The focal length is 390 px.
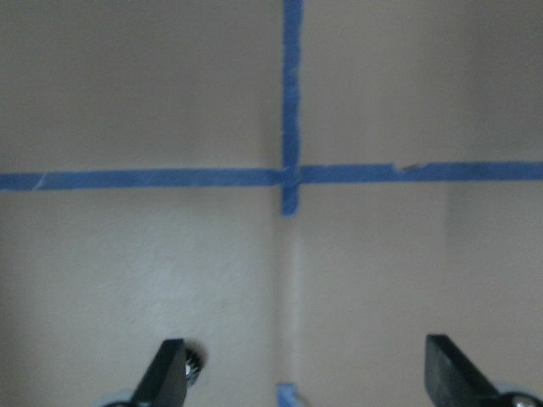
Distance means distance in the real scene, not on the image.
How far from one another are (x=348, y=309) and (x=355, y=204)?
2.44 inches

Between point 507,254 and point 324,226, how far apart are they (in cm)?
10.2

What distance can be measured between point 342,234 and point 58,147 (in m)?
0.164

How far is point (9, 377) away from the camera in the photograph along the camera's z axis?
0.815ft

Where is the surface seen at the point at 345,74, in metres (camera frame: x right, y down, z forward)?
(0.037, -0.066, 0.202)

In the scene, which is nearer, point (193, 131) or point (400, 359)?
point (193, 131)

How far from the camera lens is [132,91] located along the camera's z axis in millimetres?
209

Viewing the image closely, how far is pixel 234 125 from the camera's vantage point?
8.25 inches

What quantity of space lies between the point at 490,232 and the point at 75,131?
0.764ft

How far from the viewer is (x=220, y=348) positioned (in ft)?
0.777

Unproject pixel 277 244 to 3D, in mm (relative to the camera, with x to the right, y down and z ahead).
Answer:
(3, 23, 222)

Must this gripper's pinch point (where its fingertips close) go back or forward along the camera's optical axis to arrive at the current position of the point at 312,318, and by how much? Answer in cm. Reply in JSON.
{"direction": "forward", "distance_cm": 7.0}

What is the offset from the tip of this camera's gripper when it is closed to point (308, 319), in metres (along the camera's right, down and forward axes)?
(0.009, 0.010, 0.070)

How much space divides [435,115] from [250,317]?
0.151 metres

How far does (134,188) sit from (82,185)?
29 millimetres

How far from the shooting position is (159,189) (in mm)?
219

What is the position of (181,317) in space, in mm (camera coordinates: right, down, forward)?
(-55, 68, 234)

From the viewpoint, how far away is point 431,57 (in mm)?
198

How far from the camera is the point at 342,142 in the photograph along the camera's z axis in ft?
0.684

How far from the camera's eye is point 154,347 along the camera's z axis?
0.783 ft

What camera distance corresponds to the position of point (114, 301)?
0.234 metres

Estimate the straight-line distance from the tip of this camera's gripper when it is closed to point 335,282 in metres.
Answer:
0.070

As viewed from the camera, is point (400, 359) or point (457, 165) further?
point (400, 359)

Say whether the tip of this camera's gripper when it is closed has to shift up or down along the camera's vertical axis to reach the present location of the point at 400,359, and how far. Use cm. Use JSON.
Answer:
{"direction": "down", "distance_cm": 3.4}
